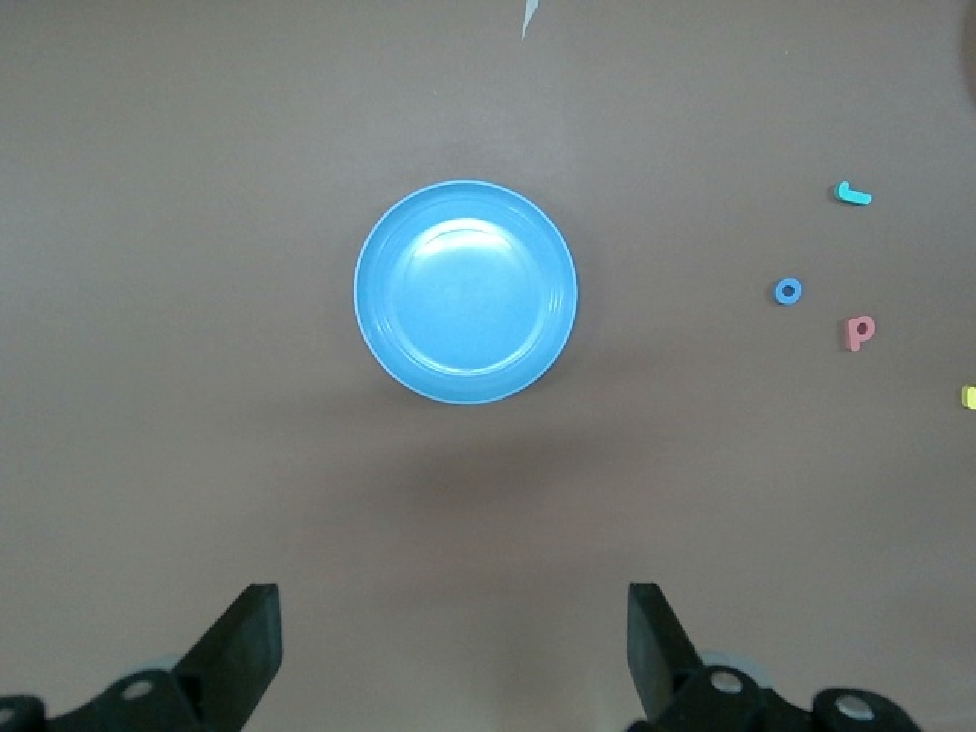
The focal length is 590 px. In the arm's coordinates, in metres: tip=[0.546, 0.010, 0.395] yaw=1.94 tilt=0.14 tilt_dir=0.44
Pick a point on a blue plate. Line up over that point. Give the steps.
Blue plate: at (467, 292)
Going straight down, the gripper lands at: (476, 343)
Gap right in the picture ≈ -0.007 m
Gap up in the picture ≈ 0.048 m
Picture right, in the arm's axes = (cos(yaw), sin(yaw)) = (cos(1.94), sin(1.94)) = (-0.361, 0.933)
Picture up, in the arm's axes = (-sin(yaw), cos(yaw)) = (-0.933, -0.361)
Move = gap right × picture right + gap up × picture up = -0.007 × (-0.361, 0.933) + 0.048 × (-0.933, -0.361) = (-0.042, -0.024) m
Goal = tip + move = (0.546, 0.010) + (-0.042, -0.024) = (0.504, -0.014) m
Distance to move = √((-0.042)² + (-0.024)²) = 0.048 m
Already lined up (within 0.02 m)? 0.048 ≥ 0.02, so no
